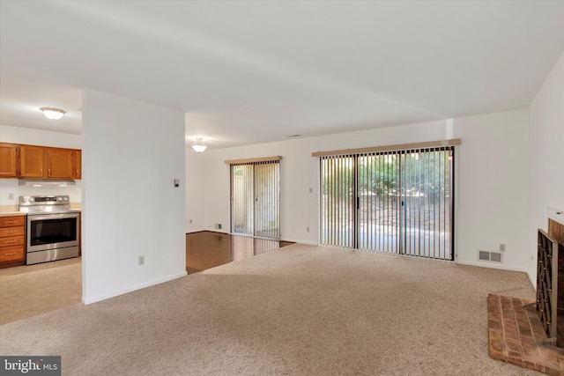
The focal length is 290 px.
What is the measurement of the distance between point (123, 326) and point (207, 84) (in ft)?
8.53

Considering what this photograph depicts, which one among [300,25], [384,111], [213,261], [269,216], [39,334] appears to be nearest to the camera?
[300,25]

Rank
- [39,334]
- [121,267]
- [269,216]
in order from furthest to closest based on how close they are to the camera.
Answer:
1. [269,216]
2. [121,267]
3. [39,334]

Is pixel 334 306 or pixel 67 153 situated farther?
pixel 67 153

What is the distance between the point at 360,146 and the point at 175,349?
15.8ft

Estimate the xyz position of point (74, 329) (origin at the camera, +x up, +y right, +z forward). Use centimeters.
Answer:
(-132, -194, 272)

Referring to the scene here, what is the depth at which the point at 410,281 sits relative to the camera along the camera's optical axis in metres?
4.02

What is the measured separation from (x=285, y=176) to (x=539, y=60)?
5038 millimetres

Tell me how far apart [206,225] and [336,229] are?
4.32m

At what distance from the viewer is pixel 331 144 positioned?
20.8 feet

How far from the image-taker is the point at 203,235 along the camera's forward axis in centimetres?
800

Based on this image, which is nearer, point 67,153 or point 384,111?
point 384,111

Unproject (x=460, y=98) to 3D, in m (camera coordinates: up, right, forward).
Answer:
(1.16, 2.30, 3.76)

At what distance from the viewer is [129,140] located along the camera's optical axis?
3.70 meters

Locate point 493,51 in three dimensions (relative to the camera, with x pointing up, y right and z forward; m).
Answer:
(1.16, 1.79, 2.47)

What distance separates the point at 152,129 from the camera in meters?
3.97

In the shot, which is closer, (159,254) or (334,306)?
(334,306)

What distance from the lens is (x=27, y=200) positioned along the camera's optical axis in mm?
5473

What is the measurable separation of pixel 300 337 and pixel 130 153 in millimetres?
2964

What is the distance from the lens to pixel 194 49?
2.42 m

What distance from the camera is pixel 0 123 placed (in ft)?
16.7

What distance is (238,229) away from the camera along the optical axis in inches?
321

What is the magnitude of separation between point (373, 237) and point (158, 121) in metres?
4.34
